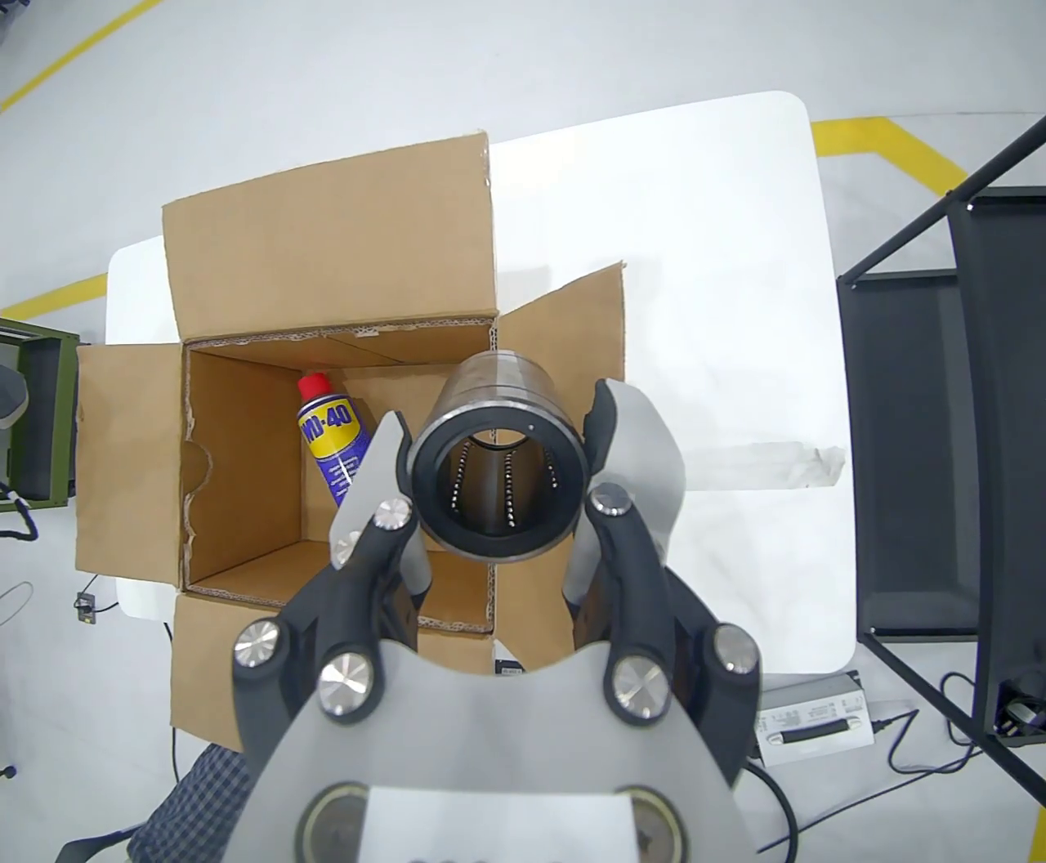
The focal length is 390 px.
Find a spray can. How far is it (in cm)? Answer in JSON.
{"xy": [328, 421], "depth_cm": 40.9}
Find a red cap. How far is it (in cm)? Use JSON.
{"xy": [314, 385], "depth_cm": 42.6}
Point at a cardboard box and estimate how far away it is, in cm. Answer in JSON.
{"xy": [357, 268], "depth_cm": 29.0}
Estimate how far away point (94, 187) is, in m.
1.53
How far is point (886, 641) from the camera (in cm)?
76.5
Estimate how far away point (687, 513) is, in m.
0.40
